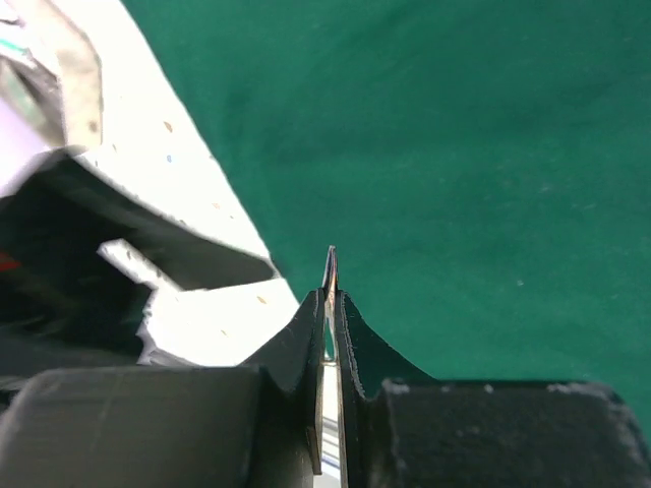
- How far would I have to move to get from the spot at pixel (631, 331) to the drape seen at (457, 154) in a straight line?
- 14.0 centimetres.
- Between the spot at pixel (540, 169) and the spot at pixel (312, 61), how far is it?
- 15.3 centimetres.
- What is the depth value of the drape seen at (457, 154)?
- 23.1 centimetres.
